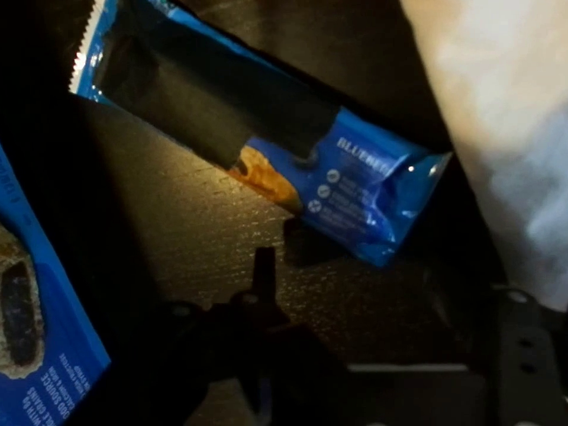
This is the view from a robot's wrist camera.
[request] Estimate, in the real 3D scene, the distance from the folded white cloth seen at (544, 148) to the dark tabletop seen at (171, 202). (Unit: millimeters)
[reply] 139
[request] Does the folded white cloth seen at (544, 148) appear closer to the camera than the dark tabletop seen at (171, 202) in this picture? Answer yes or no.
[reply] Yes.
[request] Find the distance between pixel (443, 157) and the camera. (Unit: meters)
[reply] 0.142
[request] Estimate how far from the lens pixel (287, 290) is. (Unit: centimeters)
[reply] 19.2
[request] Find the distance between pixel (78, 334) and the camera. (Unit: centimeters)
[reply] 21.2
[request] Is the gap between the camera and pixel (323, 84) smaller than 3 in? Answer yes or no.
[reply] No.
